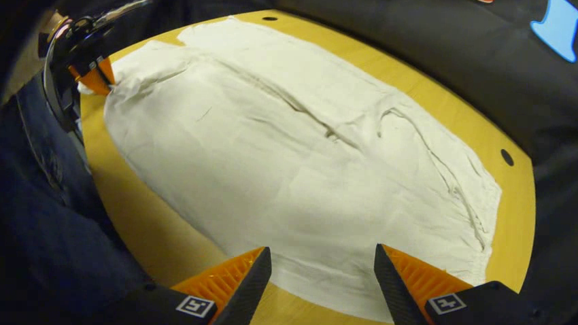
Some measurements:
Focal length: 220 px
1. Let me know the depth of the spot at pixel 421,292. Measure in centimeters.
It's about 7.3 centimeters away.
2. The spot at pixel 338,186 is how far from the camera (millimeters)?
Looks like 238 millimeters.
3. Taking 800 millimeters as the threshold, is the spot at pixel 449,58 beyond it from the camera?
no
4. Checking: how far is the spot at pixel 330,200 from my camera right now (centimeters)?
Somewhere near 22.8 centimeters.
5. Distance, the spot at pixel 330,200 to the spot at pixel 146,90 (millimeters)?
Close to 368 millimeters.
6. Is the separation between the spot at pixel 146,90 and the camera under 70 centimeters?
yes
